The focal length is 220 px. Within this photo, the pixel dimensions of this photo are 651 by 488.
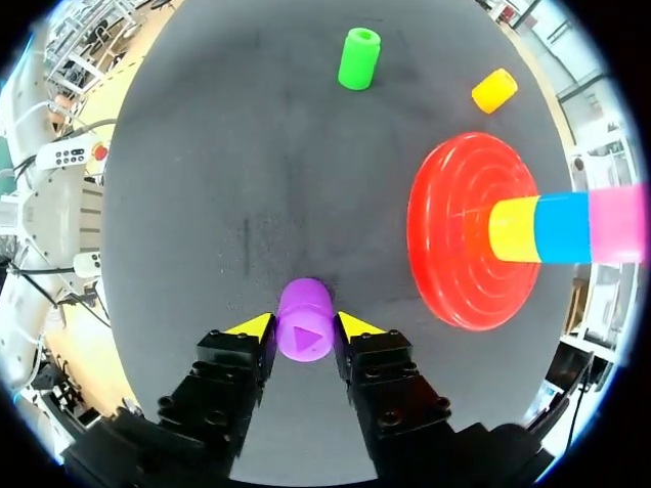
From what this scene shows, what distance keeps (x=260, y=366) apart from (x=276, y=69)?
0.219 metres

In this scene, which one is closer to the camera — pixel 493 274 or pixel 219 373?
pixel 219 373

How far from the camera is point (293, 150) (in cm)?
14.5

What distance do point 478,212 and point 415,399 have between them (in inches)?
5.08

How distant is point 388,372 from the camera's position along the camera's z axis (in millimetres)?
78

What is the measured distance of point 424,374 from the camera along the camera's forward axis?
15.2 centimetres

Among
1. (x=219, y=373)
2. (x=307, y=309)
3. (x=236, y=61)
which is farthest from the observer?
(x=236, y=61)

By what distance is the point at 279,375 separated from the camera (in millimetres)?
150

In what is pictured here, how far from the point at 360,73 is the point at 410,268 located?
153mm

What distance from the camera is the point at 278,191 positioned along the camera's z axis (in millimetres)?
145

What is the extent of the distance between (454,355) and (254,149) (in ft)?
0.797

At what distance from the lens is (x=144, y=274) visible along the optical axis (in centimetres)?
14.6

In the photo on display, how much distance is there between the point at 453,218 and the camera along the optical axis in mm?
128

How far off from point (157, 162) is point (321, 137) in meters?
0.149

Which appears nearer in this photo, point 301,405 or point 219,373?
point 219,373

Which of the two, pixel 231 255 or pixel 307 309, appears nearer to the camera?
pixel 307 309

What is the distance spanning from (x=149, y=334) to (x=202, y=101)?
0.754 feet

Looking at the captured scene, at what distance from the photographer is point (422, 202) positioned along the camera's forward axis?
0.425 ft

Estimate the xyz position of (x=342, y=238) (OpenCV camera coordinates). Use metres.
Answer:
(0.011, -0.003, 0.147)

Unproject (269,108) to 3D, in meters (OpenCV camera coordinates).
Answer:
(-0.043, -0.106, 0.143)

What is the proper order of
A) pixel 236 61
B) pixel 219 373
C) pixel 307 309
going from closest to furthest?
pixel 219 373
pixel 307 309
pixel 236 61

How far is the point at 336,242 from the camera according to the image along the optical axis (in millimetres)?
147

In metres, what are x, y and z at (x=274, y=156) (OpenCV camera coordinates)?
(-0.036, -0.064, 0.144)
